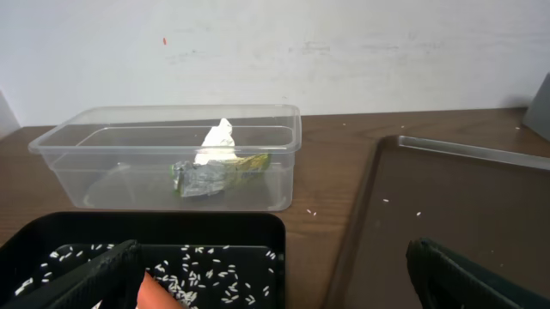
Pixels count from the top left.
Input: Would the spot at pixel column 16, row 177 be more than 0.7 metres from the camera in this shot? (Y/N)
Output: N
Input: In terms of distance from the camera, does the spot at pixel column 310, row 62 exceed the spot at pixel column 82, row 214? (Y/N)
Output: Y
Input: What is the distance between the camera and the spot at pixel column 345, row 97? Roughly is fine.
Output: About 0.61 metres
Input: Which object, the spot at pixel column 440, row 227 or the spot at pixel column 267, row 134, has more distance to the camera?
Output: The spot at pixel column 267, row 134
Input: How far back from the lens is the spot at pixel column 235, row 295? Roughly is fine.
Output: About 0.26 metres
